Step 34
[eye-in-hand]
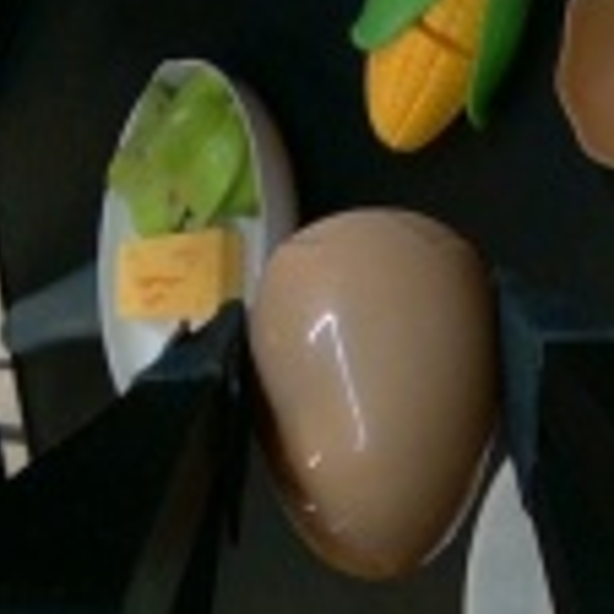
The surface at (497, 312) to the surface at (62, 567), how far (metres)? 0.077 meters
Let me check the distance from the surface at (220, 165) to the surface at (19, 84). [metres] 0.285 meters
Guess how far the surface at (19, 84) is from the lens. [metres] 0.553 meters
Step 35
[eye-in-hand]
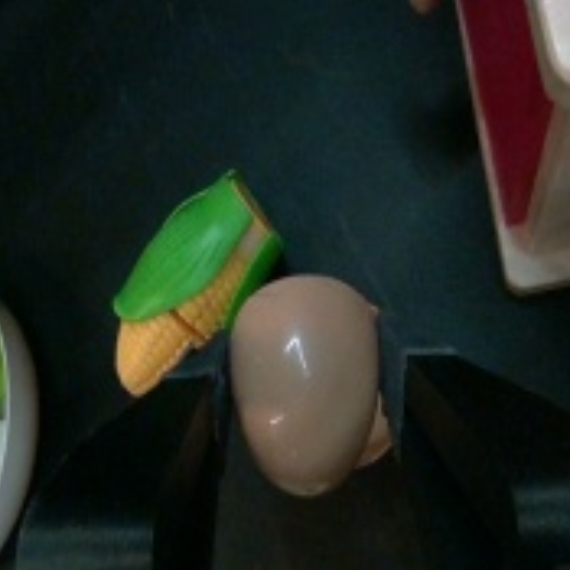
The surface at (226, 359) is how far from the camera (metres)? 0.127 meters
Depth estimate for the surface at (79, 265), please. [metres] 0.249 meters
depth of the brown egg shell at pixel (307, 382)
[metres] 0.116 meters
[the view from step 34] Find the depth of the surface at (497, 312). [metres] 0.133 meters
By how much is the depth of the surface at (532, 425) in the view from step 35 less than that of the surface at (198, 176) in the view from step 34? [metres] 0.241 meters
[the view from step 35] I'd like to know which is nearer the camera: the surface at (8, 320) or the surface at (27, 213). the surface at (8, 320)
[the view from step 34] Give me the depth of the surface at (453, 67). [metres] 0.249 meters
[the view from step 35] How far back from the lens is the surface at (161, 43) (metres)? 0.262 meters
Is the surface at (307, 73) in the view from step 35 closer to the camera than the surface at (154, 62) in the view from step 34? yes
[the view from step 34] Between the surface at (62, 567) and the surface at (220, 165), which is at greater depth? the surface at (220, 165)
